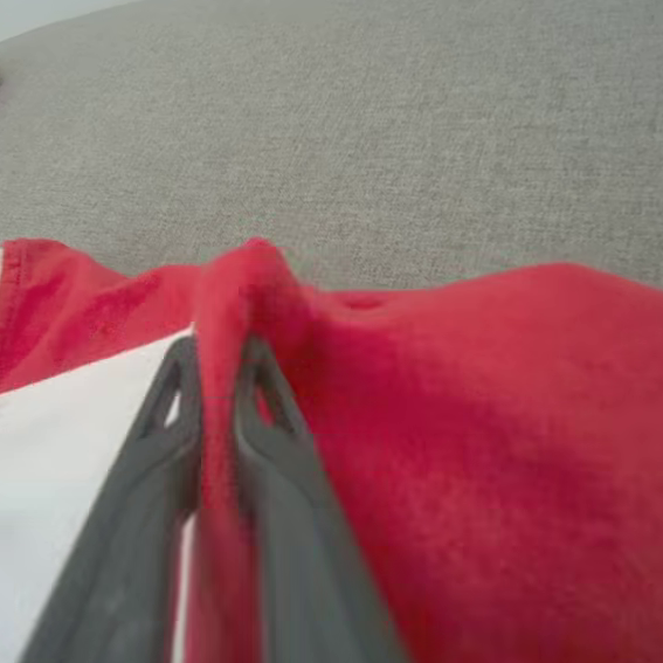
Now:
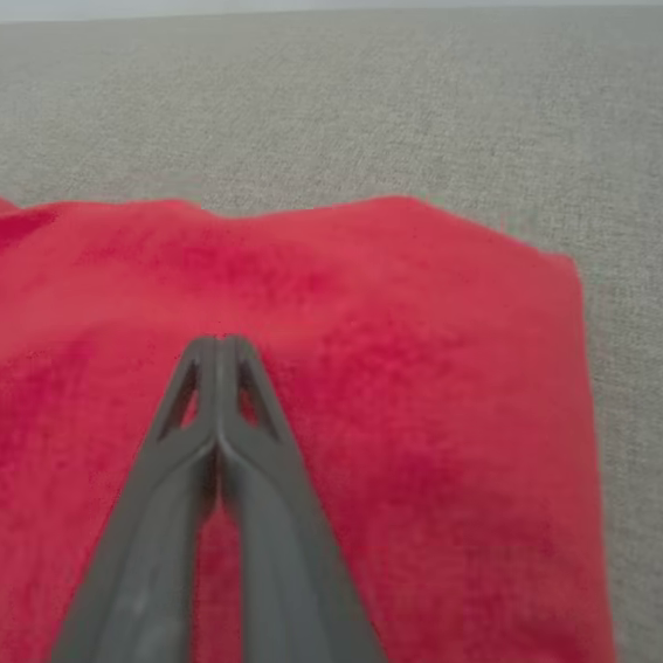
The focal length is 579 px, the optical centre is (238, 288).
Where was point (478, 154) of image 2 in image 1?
[633, 132]
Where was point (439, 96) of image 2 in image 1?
[568, 50]
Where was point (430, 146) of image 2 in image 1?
[568, 127]
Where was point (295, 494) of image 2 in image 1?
on the gripper
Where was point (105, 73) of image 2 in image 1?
[177, 75]
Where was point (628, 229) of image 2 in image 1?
out of view
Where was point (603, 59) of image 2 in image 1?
out of view
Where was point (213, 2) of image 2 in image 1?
out of view
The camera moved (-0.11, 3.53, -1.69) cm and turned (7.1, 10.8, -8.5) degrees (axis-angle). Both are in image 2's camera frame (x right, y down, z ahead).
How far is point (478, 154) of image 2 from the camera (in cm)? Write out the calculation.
In image 1: (633, 132)
Lens distortion: small
Without the rotation = (633, 132) rotated by (-7.1, -10.8, 8.5) degrees = (496, 263)
Shift in y = 263 - 154 = 109 px
Pixels from centre = 263 - 288 = -25 px
Depth = (focal length × move down - pixels from centre × move ahead) / shift = (579 × 3.53 - (-25) × (-1.69)) / 109 = (2043.87 - 42.25) / 109 = 2001.62 / 109 = 18.4 cm
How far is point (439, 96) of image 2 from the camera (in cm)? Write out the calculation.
In image 1: (568, 50)
Lens distortion: small
Without the rotation = (568, 50) rotated by (-7.1, -10.8, 8.5) degrees = (450, 183)
Shift in y = 183 - 96 = 87 px
Pixels from centre = 183 - 288 = -105 px
Depth = (focal length × move down - pixels from centre × move ahead) / shift = (579 × 3.53 - (-105) × (-1.69)) / 87 = (2043.87 - 177.45) / 87 = 1866.42 / 87 = 21.5 cm
